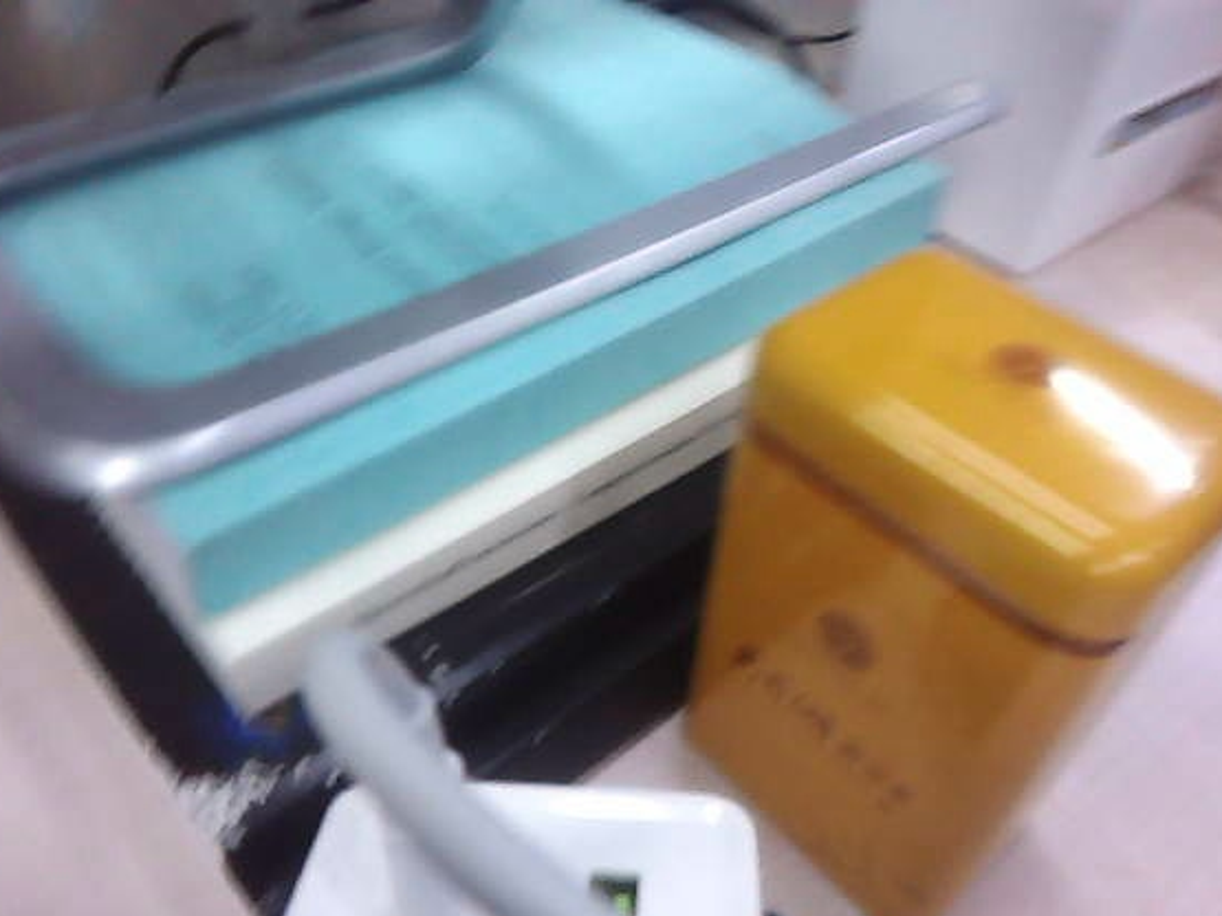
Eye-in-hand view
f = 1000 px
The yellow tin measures 0.076 m across.
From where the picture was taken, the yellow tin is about 0.161 m away.
